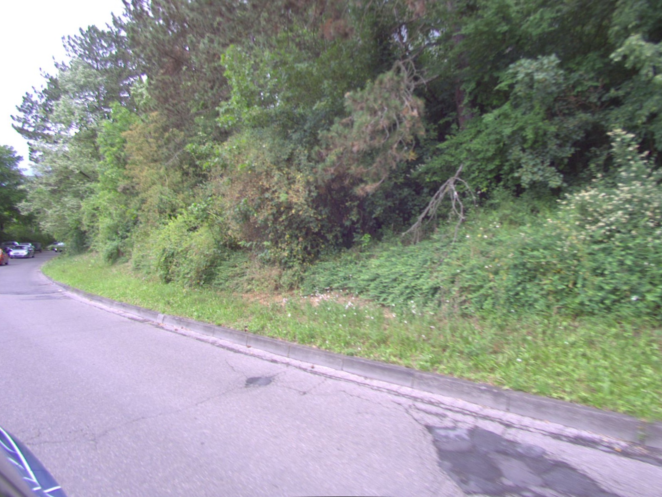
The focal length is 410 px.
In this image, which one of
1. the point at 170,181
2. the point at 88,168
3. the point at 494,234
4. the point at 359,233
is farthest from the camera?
the point at 88,168

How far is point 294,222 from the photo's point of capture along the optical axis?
27.2 feet

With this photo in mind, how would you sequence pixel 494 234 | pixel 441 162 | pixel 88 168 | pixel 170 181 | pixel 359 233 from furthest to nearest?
pixel 88 168 → pixel 170 181 → pixel 359 233 → pixel 441 162 → pixel 494 234

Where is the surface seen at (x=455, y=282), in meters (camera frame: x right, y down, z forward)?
(1.80, 0.47, 5.92)

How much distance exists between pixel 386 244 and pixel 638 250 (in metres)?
4.40

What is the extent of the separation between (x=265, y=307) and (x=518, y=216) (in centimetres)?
490

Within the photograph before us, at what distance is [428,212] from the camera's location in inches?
346

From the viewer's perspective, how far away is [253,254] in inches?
379

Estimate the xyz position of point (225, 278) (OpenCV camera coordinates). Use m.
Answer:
(-2.44, 0.67, 9.67)

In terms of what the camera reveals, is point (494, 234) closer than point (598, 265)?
No

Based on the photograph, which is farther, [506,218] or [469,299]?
[506,218]

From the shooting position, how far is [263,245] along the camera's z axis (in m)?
9.39

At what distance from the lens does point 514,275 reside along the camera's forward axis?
5569 mm

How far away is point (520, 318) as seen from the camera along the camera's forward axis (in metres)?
5.11

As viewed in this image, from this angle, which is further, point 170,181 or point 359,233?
point 170,181

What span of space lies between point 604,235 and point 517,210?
220 centimetres

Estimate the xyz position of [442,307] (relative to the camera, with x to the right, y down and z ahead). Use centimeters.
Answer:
(158, 81, 581)

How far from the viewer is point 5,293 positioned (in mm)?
16283

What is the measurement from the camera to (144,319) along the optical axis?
9.05m

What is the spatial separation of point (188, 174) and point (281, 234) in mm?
10720

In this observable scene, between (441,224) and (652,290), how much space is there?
4029 mm

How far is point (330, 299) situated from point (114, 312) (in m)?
6.38

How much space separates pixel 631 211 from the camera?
16.0 ft
